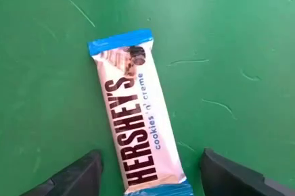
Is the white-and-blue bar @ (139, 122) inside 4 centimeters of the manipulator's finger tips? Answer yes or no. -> Yes.
